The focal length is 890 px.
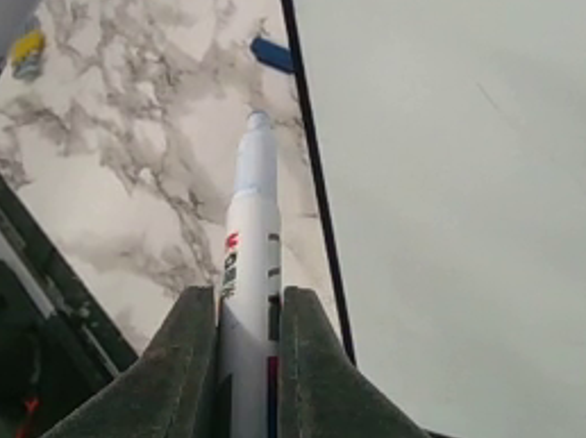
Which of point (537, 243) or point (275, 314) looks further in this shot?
point (537, 243)

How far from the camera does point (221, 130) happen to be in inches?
22.55

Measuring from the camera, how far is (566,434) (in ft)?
1.159

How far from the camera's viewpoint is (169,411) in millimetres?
90

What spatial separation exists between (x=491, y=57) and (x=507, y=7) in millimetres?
20

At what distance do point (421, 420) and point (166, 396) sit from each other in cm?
32.3

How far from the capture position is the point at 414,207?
0.367m

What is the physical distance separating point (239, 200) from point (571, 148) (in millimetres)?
187

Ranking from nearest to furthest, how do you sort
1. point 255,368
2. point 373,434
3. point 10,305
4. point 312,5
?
point 373,434 < point 255,368 < point 312,5 < point 10,305

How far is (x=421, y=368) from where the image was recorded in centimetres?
39.2

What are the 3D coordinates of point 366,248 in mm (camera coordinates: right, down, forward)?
(32, 13, 392)

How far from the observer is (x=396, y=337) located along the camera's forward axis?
1.298 ft

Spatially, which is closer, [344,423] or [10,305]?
[344,423]

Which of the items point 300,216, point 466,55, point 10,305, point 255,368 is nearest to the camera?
point 255,368

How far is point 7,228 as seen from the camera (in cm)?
70.7

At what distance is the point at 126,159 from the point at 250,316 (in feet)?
1.698

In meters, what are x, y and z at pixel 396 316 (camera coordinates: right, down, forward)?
(0.045, 0.042, 0.392)

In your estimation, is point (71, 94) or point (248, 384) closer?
point (248, 384)

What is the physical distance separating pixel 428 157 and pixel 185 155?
10.53 inches

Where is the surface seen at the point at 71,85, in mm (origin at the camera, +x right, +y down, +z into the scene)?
(-172, -104, 689)

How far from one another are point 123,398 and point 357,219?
300 mm

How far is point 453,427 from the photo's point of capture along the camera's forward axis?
1.280ft

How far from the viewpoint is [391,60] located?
347 mm
